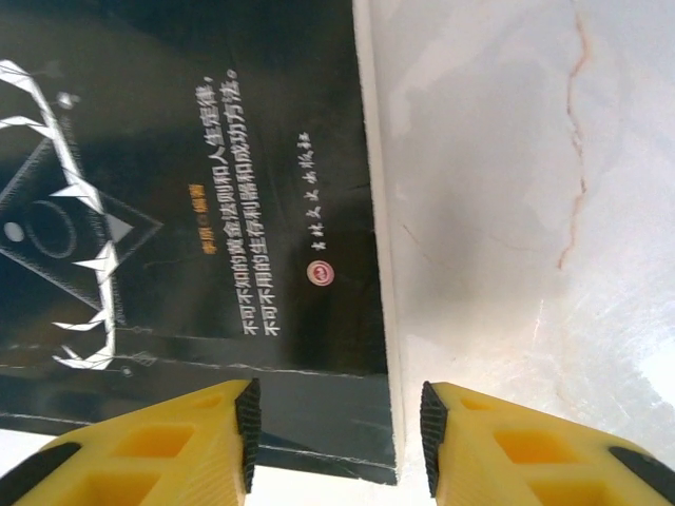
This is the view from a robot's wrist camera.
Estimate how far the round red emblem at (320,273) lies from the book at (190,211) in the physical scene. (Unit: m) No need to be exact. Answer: 0.04 meters
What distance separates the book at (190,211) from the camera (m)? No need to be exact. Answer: 0.10 meters
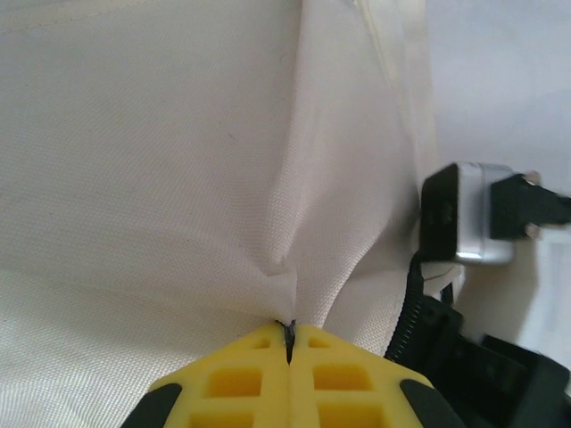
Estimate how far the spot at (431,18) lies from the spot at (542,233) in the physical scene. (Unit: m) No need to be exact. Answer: 0.23 meters
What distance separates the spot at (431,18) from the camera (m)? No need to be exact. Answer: 0.28 meters
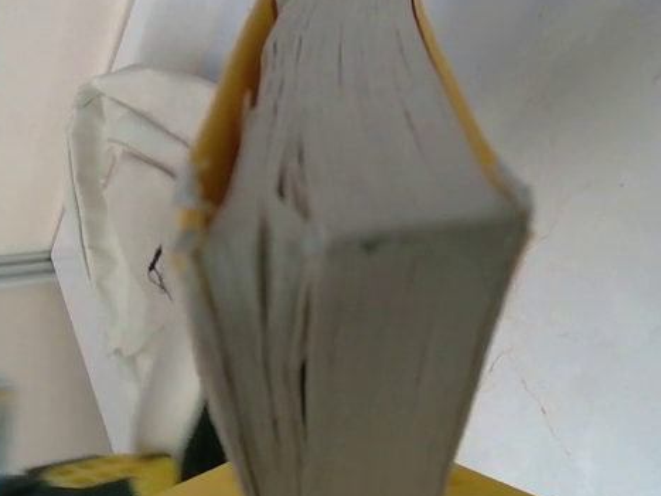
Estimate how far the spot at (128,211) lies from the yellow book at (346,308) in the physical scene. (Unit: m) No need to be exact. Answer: 0.48 meters
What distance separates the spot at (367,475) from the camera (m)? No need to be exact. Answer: 0.05 meters
